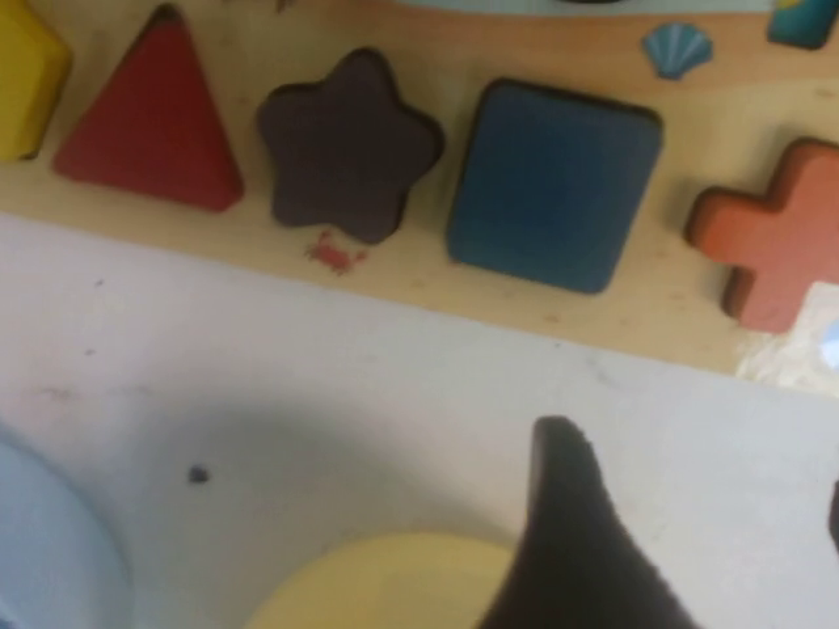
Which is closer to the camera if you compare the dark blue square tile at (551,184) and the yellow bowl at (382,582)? the dark blue square tile
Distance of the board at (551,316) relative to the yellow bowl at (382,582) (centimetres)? 7.9 centimetres
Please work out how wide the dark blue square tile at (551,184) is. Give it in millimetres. 34 millimetres
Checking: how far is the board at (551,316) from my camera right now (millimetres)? 167 millimetres
